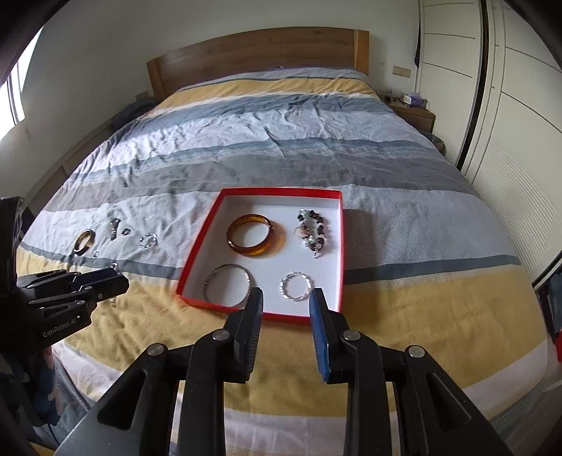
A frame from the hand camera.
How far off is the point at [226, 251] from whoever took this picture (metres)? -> 0.322 metres
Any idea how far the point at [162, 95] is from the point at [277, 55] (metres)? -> 1.072 metres
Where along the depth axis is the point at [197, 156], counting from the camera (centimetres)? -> 55.7 centimetres
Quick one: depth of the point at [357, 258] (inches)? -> 11.6 inches
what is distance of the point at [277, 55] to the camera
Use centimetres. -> 120.6 centimetres
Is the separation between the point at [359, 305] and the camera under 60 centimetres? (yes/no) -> Yes
